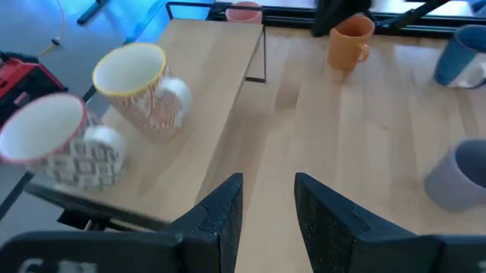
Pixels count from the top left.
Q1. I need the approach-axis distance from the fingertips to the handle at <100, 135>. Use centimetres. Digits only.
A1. 13.4

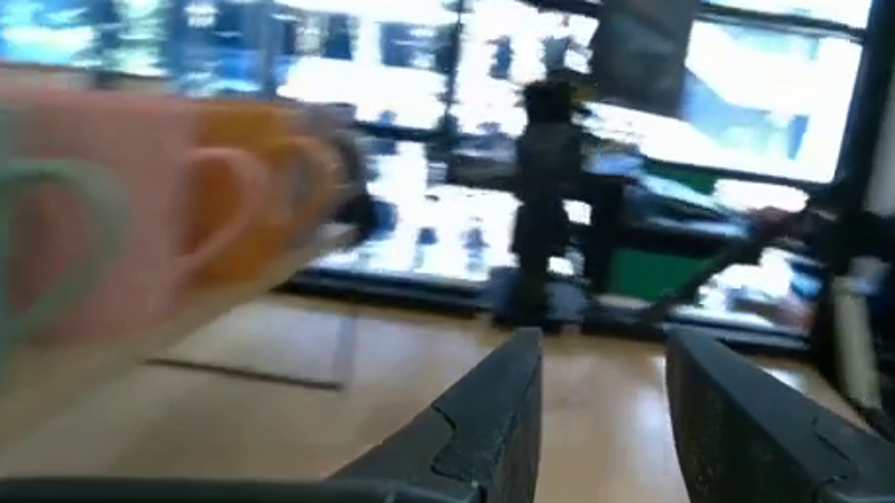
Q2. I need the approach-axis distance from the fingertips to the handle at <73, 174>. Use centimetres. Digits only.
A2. 13.0

